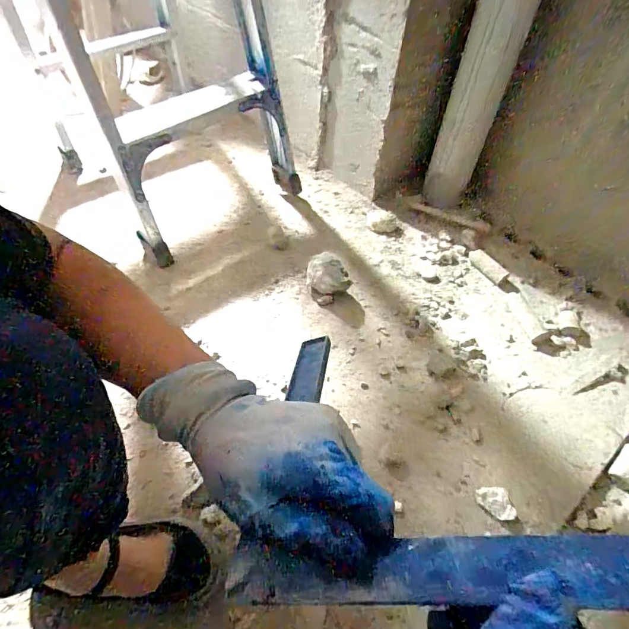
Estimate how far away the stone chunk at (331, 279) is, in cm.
81.4
